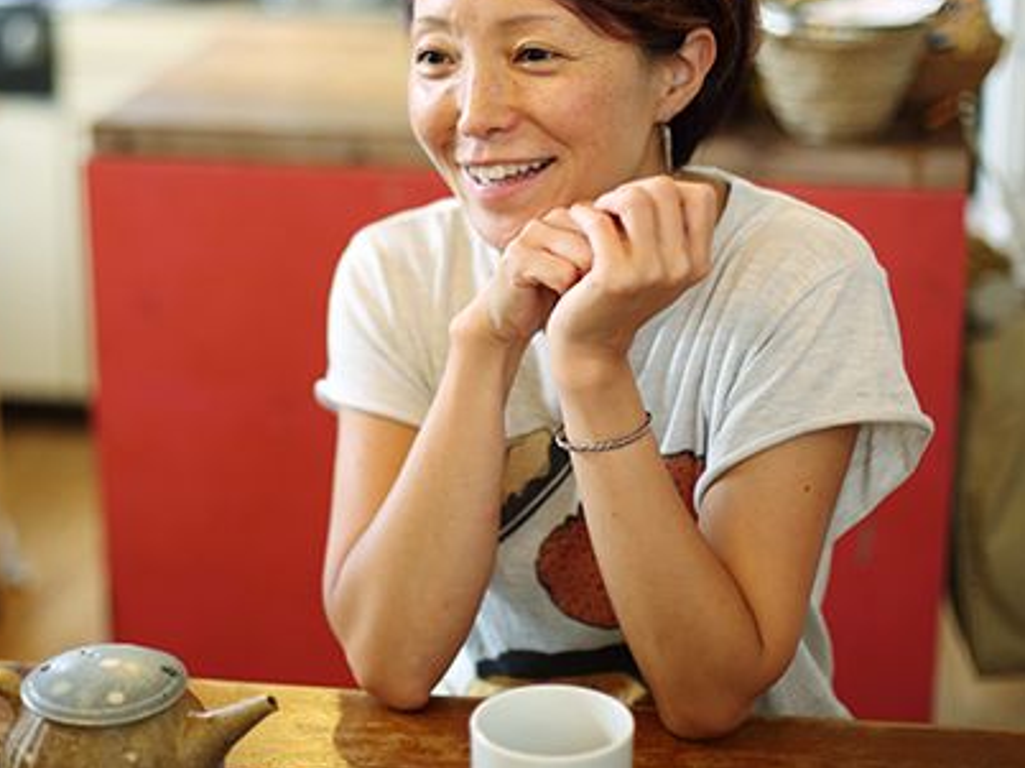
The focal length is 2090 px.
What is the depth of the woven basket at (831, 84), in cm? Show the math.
Opposite edges: (756, 69), (917, 69)
True size ≈ 18.8 cm
Apparent size = 917 - 756 = 161 px
Depth = focal length · true size / apparent size = 2090 · 18.8 / 161 = 244.0 cm
